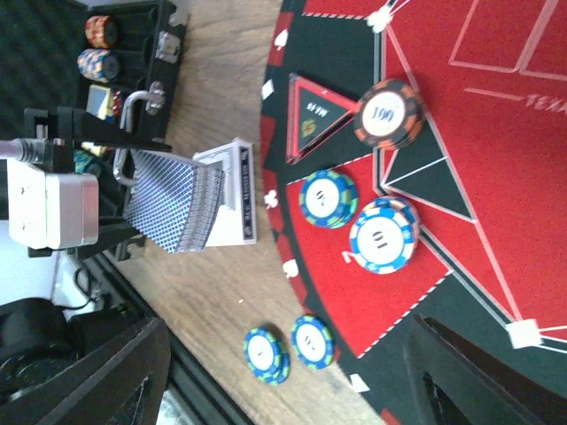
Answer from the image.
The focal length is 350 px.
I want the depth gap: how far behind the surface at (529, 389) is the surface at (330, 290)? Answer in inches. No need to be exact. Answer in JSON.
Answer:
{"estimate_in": 8}
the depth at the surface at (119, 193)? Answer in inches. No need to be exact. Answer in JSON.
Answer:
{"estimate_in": 17}
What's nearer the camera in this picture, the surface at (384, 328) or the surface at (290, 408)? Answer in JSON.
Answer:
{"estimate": "surface at (384, 328)"}
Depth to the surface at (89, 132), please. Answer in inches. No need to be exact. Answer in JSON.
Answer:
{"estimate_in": 9}
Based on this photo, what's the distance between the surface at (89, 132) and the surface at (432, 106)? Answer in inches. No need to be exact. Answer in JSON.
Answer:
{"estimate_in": 9}
